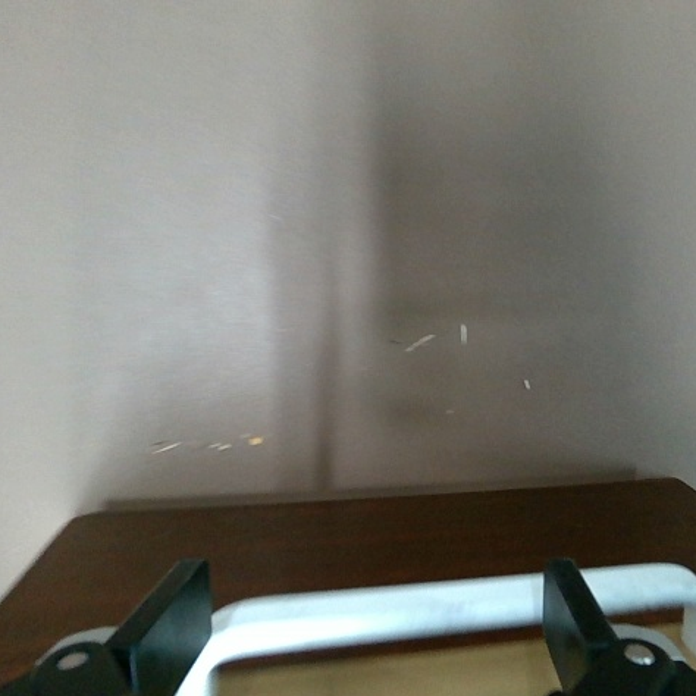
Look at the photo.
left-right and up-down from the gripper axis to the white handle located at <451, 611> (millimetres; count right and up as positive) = (23, -25)
